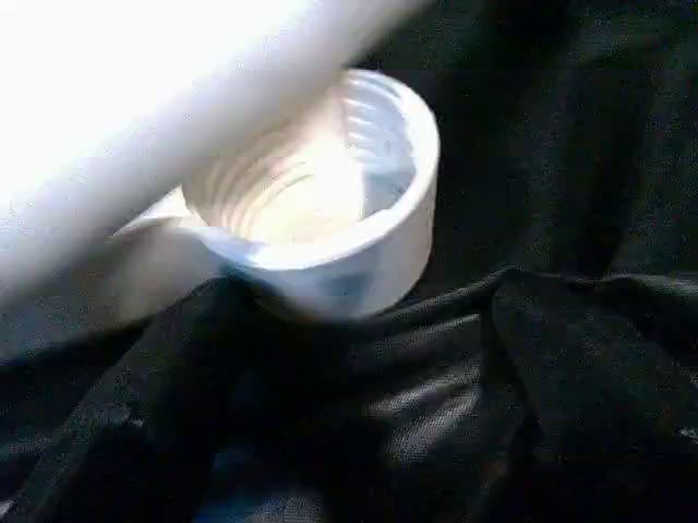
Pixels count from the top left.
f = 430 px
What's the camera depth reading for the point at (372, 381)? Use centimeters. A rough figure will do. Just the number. 11
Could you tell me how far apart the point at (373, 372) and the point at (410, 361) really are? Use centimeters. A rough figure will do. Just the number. 1
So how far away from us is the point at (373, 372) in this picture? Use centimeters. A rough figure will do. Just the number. 11
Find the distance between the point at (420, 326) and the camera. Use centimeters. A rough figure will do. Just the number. 11
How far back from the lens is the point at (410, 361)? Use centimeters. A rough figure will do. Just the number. 11
